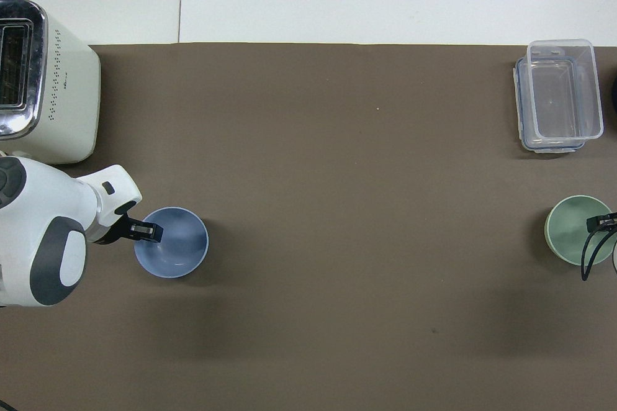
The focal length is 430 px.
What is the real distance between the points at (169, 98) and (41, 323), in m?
0.515
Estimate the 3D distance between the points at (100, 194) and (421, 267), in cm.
56.5
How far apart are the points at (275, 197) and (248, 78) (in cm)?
26.0
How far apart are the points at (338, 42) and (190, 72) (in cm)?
31.8
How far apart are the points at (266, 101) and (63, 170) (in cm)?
43.9
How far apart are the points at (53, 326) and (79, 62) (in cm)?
51.7
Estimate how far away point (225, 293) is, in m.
0.844
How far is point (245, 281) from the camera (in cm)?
84.5
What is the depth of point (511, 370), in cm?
82.5
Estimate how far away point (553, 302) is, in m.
0.840
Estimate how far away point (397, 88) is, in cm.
88.9
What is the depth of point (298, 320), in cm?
84.0
